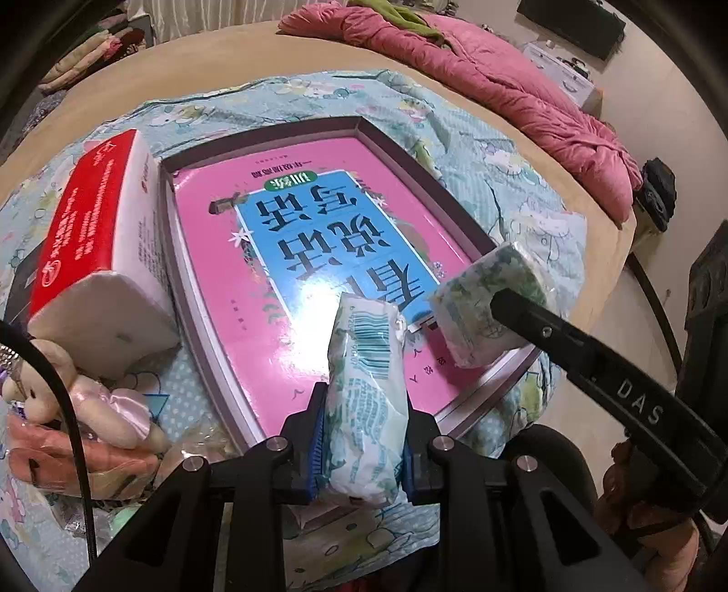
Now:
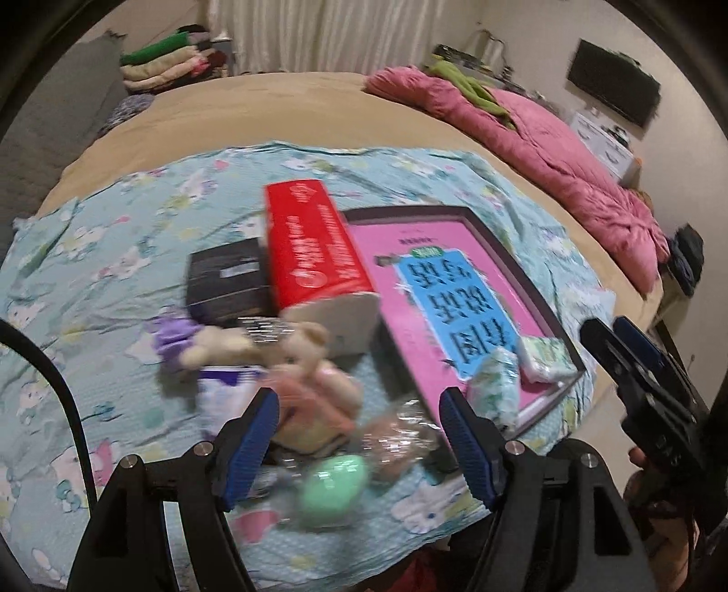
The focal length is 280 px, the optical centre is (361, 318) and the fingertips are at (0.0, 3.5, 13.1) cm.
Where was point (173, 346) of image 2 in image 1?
out of view
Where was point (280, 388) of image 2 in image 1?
[16, 434]
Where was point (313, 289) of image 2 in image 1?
[48, 289]
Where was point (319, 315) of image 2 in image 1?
[57, 322]
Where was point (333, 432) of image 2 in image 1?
[114, 477]
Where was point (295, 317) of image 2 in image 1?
[38, 331]
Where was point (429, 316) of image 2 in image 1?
[274, 272]
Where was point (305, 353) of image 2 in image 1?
[36, 383]
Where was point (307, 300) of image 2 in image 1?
[42, 306]
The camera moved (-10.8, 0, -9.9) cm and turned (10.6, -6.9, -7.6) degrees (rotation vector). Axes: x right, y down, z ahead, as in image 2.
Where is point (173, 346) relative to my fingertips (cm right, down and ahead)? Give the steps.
In image 1: out of view, so can't triangulate
Estimated depth ≈ 17.4 cm
Right of the camera ≈ -14.0 cm
Down from the camera ≈ 2.1 cm
Offset = (right, down, depth) - fingertips = (-14.0, 2.1, 17.4) - (0.0, 3.5, 13.1) = (-14.0, -1.4, 4.3) cm
Would the fingertips close on that exact spot? no
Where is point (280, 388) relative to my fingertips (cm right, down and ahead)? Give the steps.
In image 1: (16, 434)
Lens distortion: too large to triangulate
Estimated depth ≈ 14.4 cm
Right of the camera ≈ -4.4 cm
Down from the camera ≈ 3.8 cm
Offset = (right, down, depth) - fingertips = (-4.4, 3.8, 14.4) - (0.0, 3.5, 13.1) = (-4.4, 0.3, 1.3) cm
Would the fingertips close on that exact spot? maybe
